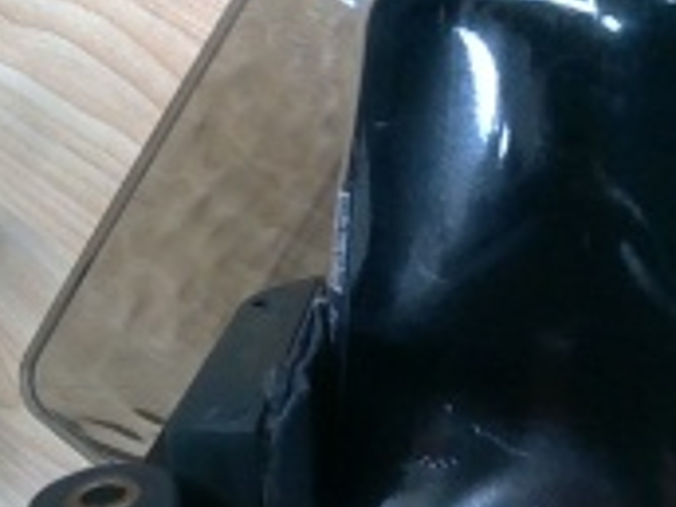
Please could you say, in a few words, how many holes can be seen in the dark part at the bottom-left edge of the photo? Just one hole
Could you work out the distance between the black pouch at (x=540, y=218) and the spot at pixel (x=56, y=139) (m)? Leave out the unit. 0.276
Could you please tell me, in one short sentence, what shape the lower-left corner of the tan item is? The corner is rounded.
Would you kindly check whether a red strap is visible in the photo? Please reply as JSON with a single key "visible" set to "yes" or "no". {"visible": "no"}
Is the black pouch at (x=540, y=218) further away from the camera than the spot at pixel (x=304, y=92)? (yes/no) no
